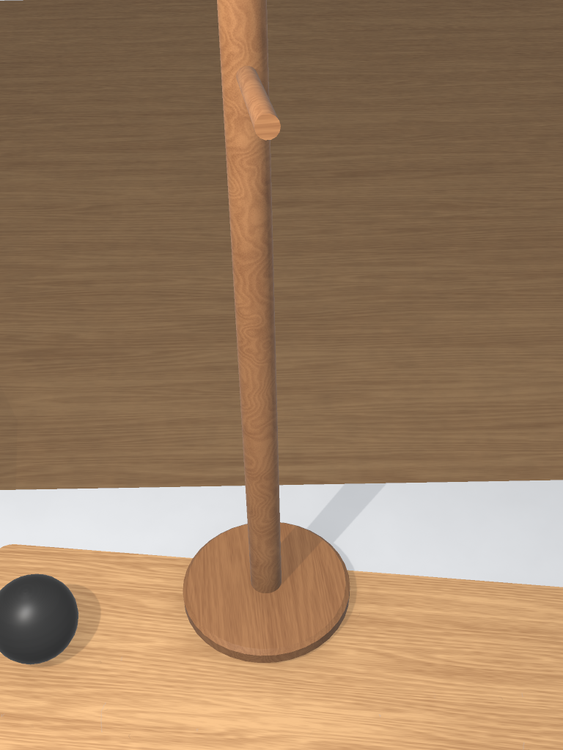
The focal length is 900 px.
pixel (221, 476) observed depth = 1.9 metres
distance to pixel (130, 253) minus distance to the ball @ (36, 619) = 2.0 metres
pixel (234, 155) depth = 0.4 metres
